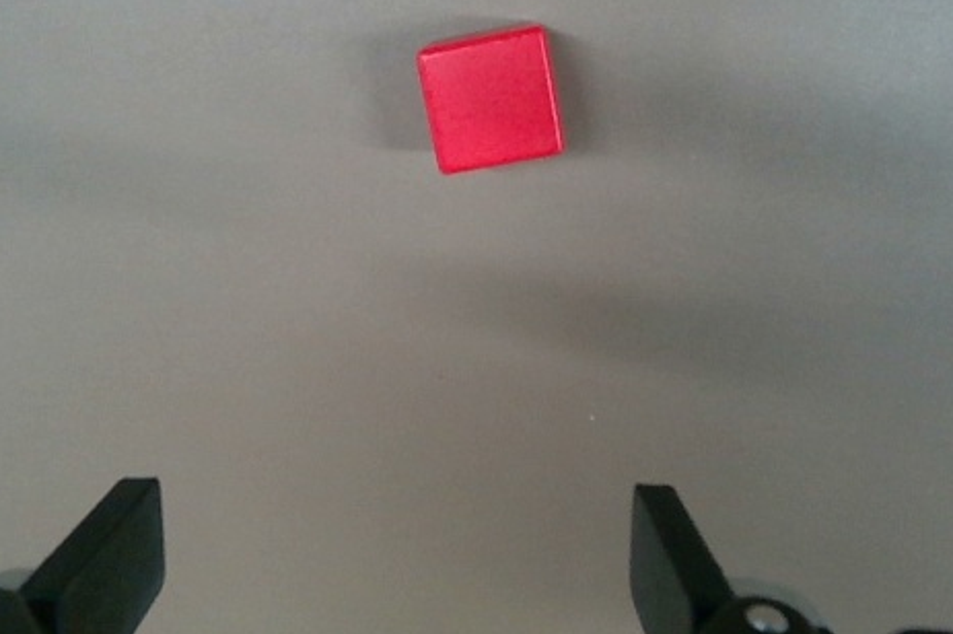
Prompt: The red block near [490, 89] width, in mm? Tell me briefly.
Response: 48 millimeters wide.

Prompt: What's the camera's distance to the red block near [490, 89], in mm? Answer in a sentence.
Response: I'd estimate 299 millimeters.

